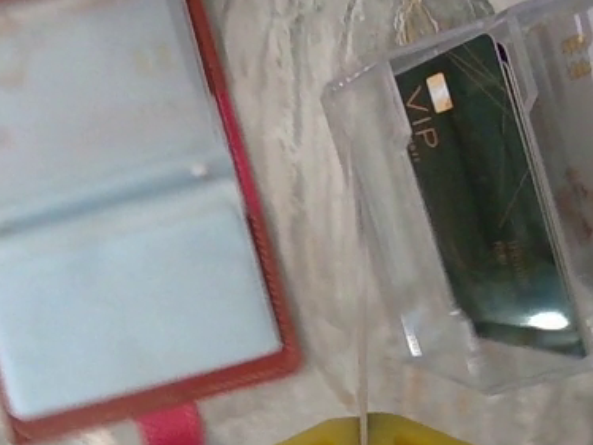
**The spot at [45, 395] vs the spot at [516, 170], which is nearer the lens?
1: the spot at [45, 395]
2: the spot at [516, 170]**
2

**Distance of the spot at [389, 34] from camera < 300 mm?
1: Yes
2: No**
1

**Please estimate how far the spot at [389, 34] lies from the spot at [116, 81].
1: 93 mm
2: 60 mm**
1

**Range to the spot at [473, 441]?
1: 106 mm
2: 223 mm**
2

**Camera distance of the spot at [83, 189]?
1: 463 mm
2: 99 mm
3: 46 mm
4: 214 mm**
4

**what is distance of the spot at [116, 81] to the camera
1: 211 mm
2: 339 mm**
1

